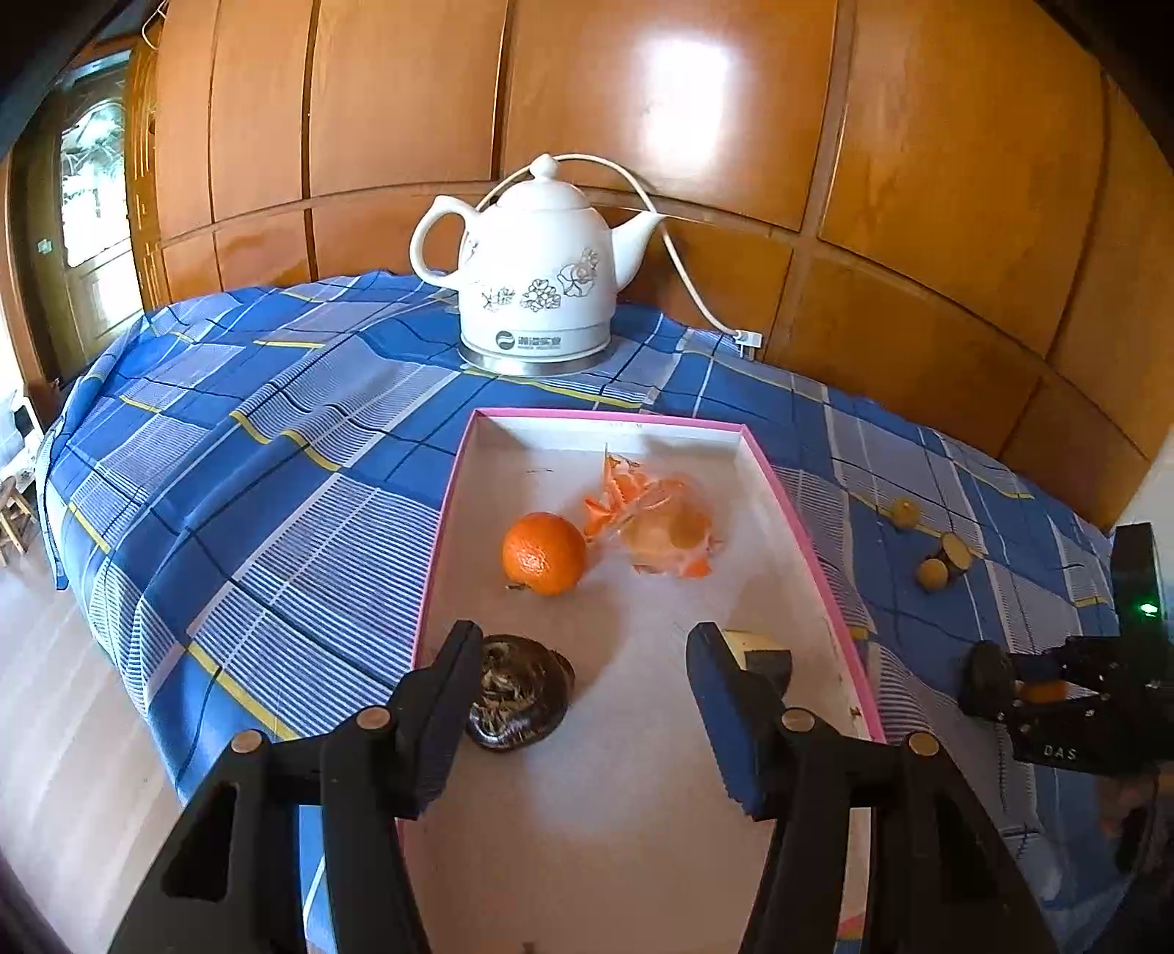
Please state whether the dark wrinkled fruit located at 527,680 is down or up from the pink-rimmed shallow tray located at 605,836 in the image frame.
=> up
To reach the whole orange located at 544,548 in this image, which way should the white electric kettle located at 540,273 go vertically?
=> down
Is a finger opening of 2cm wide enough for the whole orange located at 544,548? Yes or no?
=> No
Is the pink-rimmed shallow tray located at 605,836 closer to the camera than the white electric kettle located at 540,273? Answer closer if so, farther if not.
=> closer
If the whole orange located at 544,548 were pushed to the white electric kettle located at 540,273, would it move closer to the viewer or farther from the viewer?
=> farther
